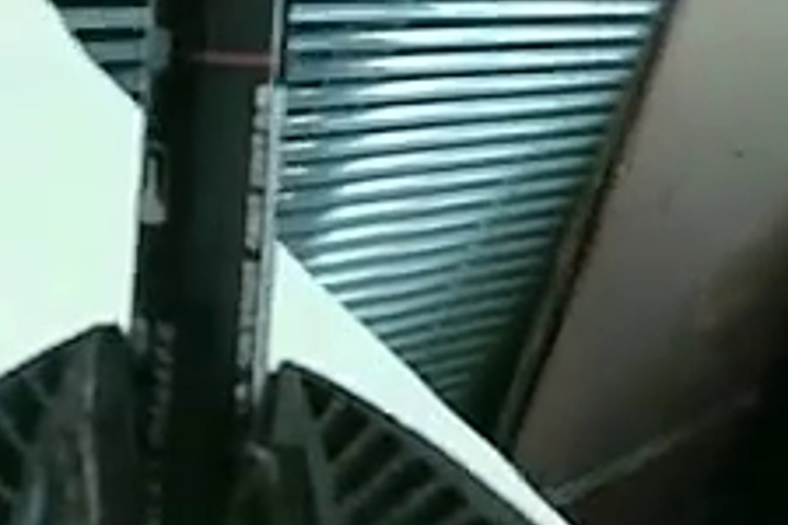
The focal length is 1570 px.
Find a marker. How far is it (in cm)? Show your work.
Pixel: (190, 173)
Endpoints: (135, 285), (271, 295)
Size in pixels = √((271 - 135)² + (295 - 285)²) = 136 px
Physical size ≈ 1.1 cm
Depth = focal length · physical size / size in pixels = 1570 · 1.1 / 136 = 12.7 cm
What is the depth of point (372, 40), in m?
0.98
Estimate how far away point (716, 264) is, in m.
1.28
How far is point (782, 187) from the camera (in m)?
1.29
